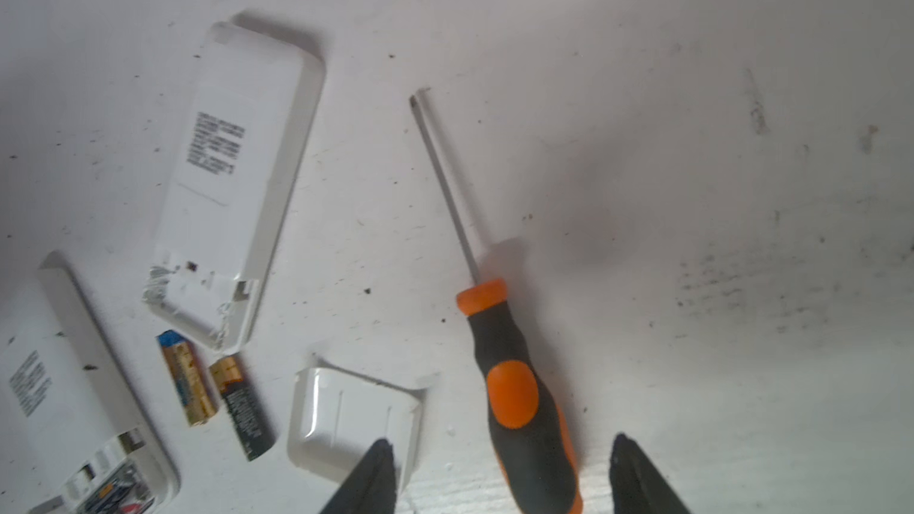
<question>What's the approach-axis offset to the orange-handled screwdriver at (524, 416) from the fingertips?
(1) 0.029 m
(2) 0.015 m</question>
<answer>(1)</answer>
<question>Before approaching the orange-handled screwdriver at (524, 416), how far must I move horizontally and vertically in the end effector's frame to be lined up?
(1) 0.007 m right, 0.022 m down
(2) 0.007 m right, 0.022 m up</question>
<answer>(1)</answer>
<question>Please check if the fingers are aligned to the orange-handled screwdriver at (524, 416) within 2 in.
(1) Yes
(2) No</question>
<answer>(1)</answer>
